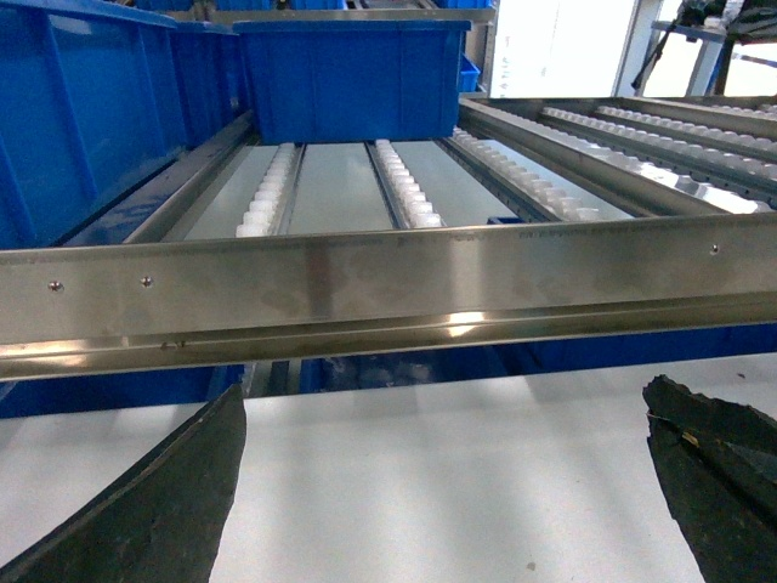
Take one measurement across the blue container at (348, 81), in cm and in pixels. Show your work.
Actual size ≈ 31.7 cm
Edge pixels: (249, 83), (456, 80)
Size in pixels = √((456 - 249)² + (83 - 80)²) = 207 px
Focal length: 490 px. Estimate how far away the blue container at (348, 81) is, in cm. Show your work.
Depth = focal length × actual size / size in pixels = 490 × 31.7 / 207 = 75.0 cm
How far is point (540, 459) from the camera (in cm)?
39.5
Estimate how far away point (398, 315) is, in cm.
35.6
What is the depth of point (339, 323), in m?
0.372
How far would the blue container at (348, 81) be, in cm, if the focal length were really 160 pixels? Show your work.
Depth = focal length × actual size / size in pixels = 160 × 31.7 / 207 = 24.5 cm
